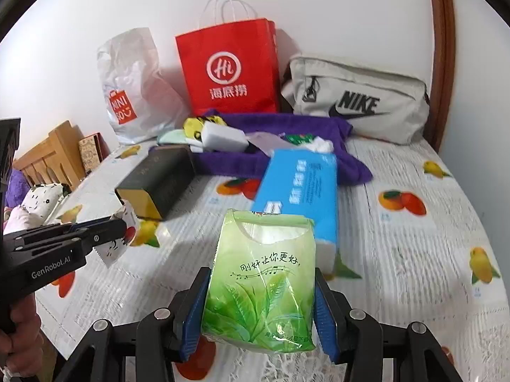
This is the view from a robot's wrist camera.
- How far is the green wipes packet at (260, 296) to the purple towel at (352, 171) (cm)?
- ~26.8 centimetres
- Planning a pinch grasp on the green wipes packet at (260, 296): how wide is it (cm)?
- ~5.0 centimetres
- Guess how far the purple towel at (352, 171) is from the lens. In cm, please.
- ~30.0 centimetres
